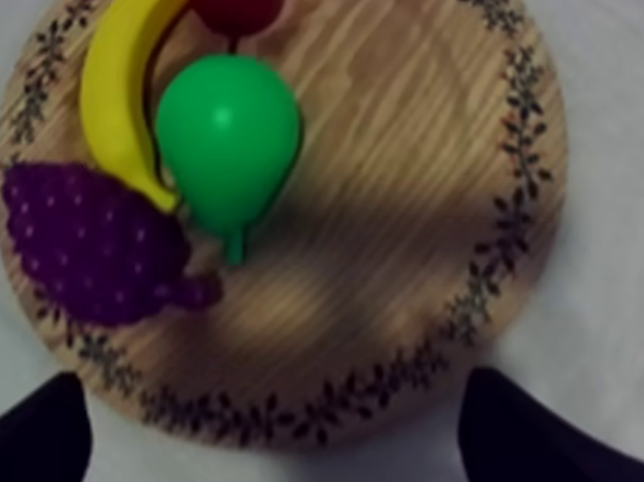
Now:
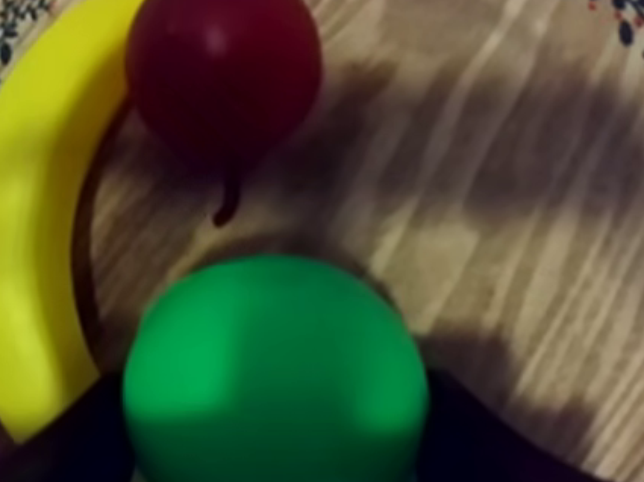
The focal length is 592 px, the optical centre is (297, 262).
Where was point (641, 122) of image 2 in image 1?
[451, 30]
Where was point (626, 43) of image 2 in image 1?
out of view
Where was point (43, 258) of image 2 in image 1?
[131, 66]
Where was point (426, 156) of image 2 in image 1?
[330, 43]
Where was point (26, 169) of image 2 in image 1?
[130, 24]
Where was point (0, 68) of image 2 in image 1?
out of view
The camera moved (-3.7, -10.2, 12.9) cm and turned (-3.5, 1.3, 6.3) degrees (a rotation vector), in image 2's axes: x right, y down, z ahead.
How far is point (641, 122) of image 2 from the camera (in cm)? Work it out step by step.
Same point in image 1: (451, 30)
Lens distortion: too large to triangulate
Depth: about 13.9 cm
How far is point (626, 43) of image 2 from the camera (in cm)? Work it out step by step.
Same point in image 1: out of view, so can't triangulate
Depth: about 13.9 cm
